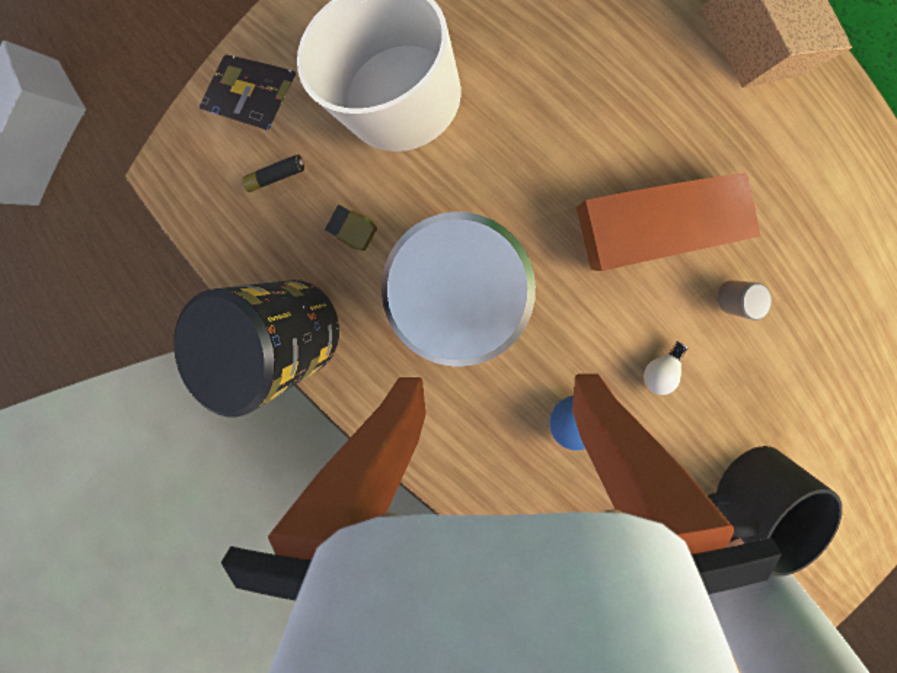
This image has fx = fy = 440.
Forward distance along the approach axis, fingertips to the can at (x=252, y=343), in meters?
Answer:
0.062
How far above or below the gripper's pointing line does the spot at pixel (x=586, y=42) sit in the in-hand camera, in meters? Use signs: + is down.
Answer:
-0.178
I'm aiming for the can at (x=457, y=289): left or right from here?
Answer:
left
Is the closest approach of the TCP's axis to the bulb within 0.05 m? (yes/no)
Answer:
No.
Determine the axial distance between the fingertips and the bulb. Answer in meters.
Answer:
0.135
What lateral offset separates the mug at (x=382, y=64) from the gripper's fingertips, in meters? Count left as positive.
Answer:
0.087
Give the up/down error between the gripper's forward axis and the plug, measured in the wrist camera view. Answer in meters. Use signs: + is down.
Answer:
-0.035
